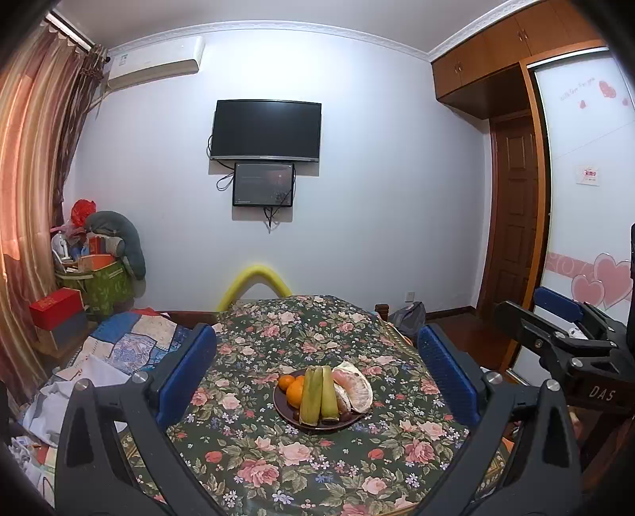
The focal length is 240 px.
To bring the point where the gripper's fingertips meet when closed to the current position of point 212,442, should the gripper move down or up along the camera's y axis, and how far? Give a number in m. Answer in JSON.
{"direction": "down", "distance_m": 0.272}

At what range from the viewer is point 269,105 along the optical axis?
1389mm

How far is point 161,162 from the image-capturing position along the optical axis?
1.37 m

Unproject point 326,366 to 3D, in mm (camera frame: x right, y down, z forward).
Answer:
(15, 214, 437)

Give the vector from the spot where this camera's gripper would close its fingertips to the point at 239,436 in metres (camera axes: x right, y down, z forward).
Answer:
(-0.133, 0.274, 0.186)

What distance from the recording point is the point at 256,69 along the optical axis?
1364 millimetres

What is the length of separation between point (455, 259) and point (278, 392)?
2100mm

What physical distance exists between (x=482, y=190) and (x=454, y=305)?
1188 mm

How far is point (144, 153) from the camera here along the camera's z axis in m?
1.32

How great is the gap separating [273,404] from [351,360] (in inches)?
10.40

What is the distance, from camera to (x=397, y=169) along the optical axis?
5.682 feet

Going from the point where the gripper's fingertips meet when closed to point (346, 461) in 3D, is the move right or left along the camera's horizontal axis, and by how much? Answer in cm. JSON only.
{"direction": "right", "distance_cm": 4.4}

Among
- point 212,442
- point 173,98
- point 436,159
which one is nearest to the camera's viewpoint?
point 212,442

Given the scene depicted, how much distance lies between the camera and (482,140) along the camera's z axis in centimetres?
185.2

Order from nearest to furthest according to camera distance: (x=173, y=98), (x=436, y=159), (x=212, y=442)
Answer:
1. (x=212, y=442)
2. (x=173, y=98)
3. (x=436, y=159)

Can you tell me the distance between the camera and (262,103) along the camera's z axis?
137.5 cm

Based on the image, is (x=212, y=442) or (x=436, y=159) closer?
(x=212, y=442)

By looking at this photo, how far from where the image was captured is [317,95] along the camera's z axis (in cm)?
150.0

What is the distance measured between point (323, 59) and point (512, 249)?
7.361 feet

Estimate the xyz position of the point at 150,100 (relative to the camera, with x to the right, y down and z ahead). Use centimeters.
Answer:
(-127.1, -117.8, 123.2)

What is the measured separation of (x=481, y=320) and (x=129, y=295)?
313.3cm

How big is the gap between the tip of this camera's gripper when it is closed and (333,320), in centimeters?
74.2

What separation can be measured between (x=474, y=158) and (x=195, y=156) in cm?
240.2

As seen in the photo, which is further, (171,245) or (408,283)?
(408,283)

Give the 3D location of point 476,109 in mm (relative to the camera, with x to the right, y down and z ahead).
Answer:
(1478, -1368, 1615)

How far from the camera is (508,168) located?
162.6 centimetres

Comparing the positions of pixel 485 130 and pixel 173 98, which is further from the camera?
pixel 485 130
